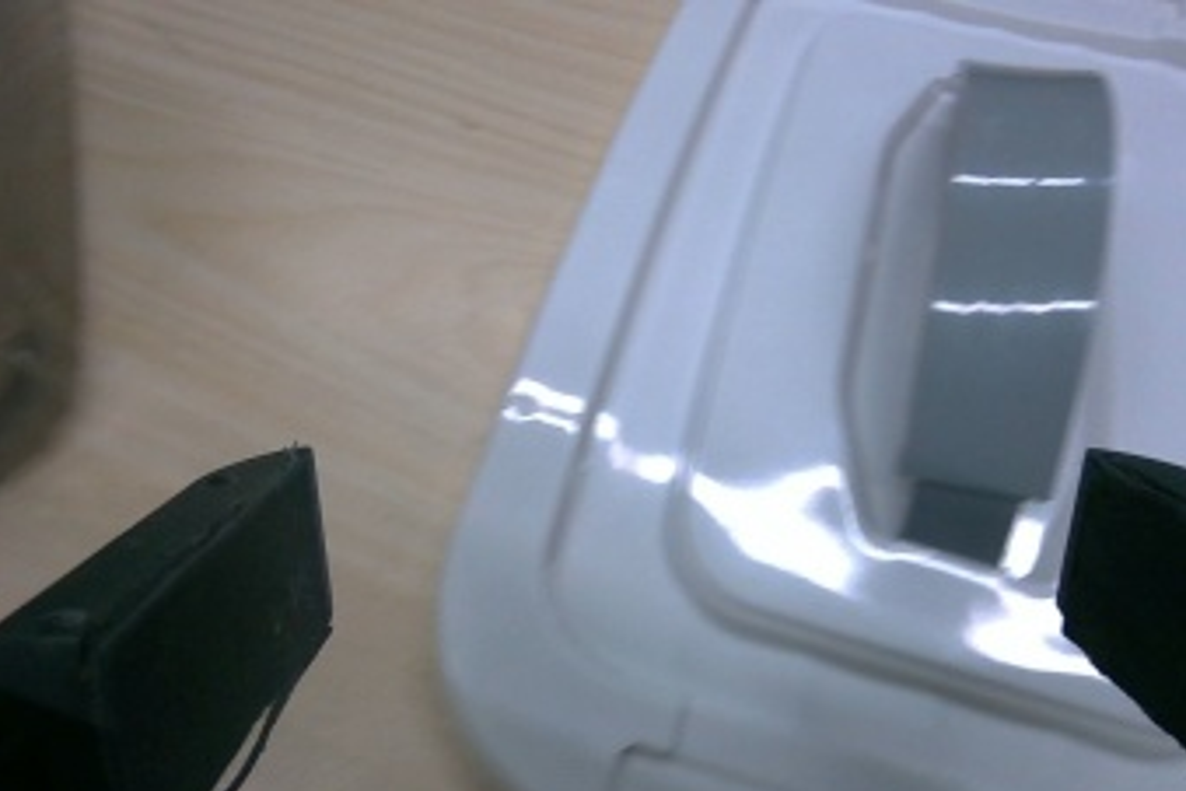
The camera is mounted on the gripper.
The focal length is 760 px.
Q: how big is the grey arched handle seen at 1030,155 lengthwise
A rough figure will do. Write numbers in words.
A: nine centimetres
